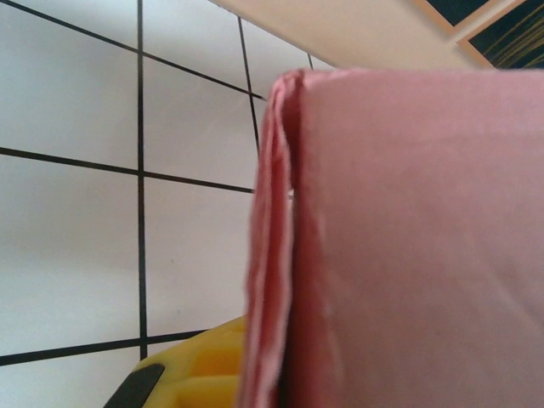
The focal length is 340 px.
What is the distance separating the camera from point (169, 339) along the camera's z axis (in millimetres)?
187

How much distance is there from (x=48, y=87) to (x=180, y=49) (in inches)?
4.43

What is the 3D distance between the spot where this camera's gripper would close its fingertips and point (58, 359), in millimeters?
121

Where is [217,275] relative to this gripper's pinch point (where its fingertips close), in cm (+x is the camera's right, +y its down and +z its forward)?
(-3.6, 1.1, 12.6)

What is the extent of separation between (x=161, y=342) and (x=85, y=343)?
0.038 m

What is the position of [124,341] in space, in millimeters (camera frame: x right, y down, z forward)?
(-75, 70, 172)

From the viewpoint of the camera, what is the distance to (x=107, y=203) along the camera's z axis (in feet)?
0.633

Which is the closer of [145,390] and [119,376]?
[145,390]

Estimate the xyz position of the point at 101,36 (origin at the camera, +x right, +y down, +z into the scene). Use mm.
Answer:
(-118, -118, 232)

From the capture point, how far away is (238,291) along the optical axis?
0.225 m

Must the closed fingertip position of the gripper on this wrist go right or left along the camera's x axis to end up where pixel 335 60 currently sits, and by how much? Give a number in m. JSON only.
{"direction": "right", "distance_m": 0.085}

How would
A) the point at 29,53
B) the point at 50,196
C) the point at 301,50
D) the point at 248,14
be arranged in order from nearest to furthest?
the point at 50,196, the point at 29,53, the point at 248,14, the point at 301,50

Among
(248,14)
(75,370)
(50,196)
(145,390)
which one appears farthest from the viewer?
(248,14)

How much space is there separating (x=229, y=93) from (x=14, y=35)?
0.150 meters

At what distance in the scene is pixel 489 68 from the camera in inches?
20.81

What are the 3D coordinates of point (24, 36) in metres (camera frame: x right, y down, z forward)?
(-0.147, -0.101, 0.199)

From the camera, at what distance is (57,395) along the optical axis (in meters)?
0.148

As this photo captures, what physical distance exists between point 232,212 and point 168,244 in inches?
2.19

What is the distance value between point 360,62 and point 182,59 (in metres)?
0.290

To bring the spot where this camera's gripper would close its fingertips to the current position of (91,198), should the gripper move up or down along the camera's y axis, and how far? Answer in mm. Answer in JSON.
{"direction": "up", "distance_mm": 38}

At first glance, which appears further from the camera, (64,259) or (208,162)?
(208,162)

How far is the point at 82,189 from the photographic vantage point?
0.614ft

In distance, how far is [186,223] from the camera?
22.0cm

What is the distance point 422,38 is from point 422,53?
29mm

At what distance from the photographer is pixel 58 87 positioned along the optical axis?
0.655 feet

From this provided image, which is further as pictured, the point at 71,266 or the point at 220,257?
the point at 220,257

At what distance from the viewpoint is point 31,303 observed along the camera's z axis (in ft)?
0.508
